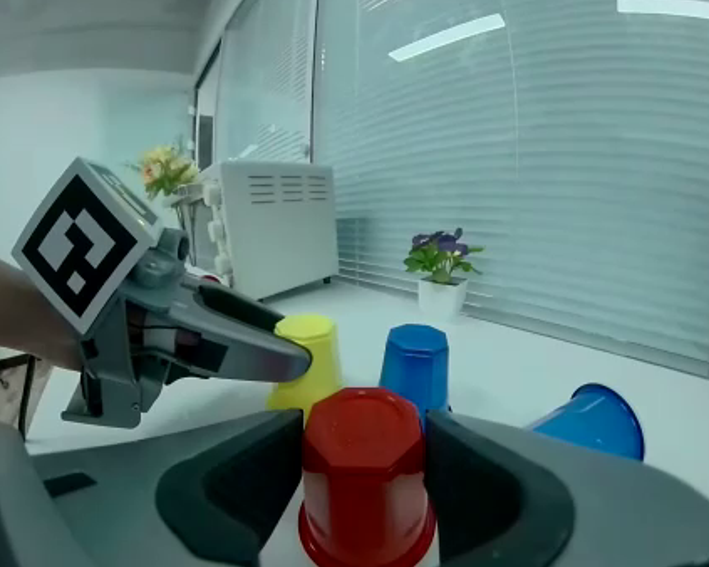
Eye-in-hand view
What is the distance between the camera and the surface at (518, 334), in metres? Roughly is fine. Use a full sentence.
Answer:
Measured from the camera, the surface at (518, 334) is 0.35 m away.
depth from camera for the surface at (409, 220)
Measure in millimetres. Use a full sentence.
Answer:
The z-distance from the camera to the surface at (409, 220) is 521 mm.
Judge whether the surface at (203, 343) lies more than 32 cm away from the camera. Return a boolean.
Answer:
False
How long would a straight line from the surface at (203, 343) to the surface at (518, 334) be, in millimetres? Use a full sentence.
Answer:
The Euclidean distance from the surface at (203, 343) to the surface at (518, 334) measures 407 mm.
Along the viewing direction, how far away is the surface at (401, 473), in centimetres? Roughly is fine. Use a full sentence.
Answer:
Measured from the camera, the surface at (401, 473) is 8 cm away.
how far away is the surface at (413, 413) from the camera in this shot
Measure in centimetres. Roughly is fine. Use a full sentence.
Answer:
The z-distance from the camera to the surface at (413, 413) is 10 cm.
